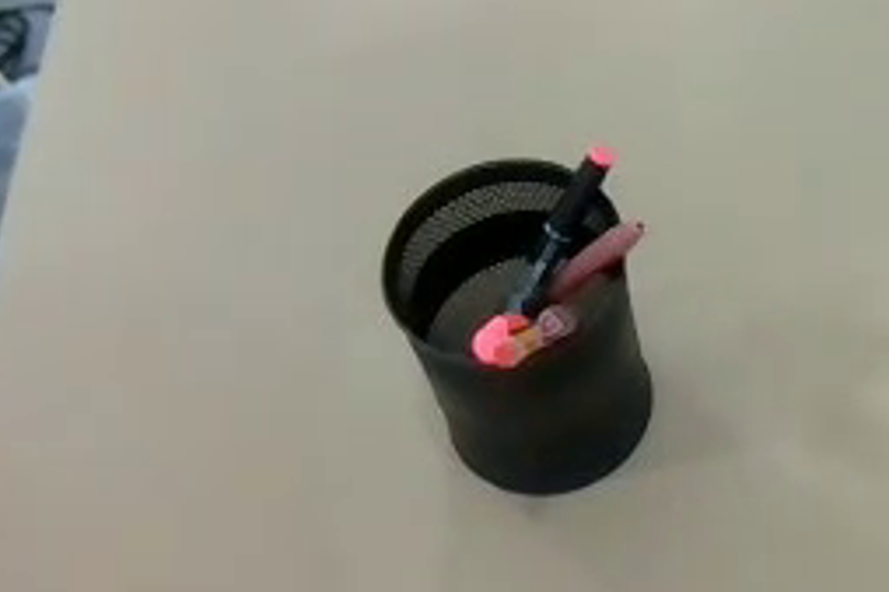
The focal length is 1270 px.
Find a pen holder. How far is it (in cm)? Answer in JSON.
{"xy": [544, 425], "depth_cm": 43.5}
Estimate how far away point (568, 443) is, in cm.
45.3
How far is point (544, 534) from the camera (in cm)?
47.4
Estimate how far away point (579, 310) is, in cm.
40.0
